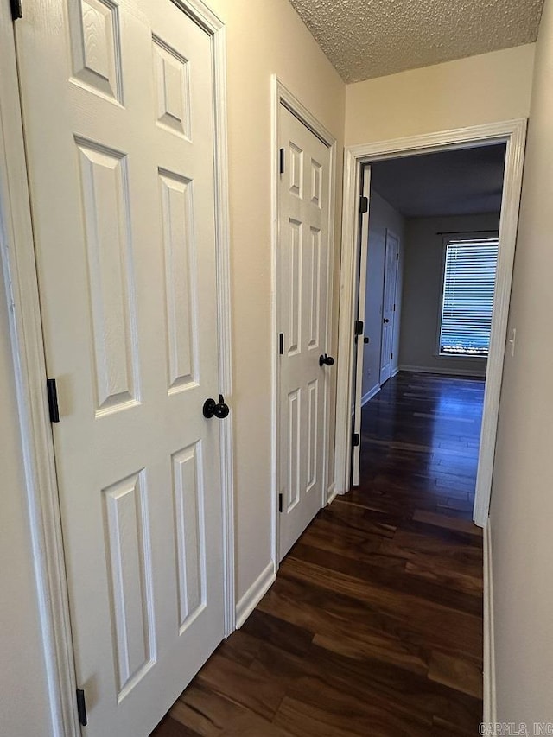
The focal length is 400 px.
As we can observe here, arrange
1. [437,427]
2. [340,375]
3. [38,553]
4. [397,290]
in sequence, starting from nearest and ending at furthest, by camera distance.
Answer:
[38,553] < [340,375] < [437,427] < [397,290]

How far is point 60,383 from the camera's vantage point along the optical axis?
0.87 meters

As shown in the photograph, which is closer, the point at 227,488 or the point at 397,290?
the point at 227,488

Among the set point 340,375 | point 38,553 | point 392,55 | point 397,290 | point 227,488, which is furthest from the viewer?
point 397,290

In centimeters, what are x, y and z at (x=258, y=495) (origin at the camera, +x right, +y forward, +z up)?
(-8, 177, -56)

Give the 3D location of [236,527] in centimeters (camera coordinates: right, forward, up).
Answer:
(-16, 161, -64)

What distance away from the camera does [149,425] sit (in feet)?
3.74

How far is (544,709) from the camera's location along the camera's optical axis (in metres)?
0.72

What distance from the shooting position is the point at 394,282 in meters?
6.33

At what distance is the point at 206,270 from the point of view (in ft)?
4.33

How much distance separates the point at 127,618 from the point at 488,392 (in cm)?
208

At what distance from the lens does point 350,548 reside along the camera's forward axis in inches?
85.7

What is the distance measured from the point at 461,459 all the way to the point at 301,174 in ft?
8.50

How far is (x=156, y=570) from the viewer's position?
3.98ft

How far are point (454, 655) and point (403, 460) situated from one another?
1.82 meters

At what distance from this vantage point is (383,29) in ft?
5.96

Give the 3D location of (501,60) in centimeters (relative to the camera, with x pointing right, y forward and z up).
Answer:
(112, 201, 154)

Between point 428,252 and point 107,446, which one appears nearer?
point 107,446

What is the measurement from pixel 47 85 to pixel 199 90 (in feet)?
1.78

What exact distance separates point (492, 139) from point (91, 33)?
2.00 meters

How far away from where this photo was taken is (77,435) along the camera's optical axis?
0.92 metres

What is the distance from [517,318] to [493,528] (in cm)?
105

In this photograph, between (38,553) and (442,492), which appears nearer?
(38,553)
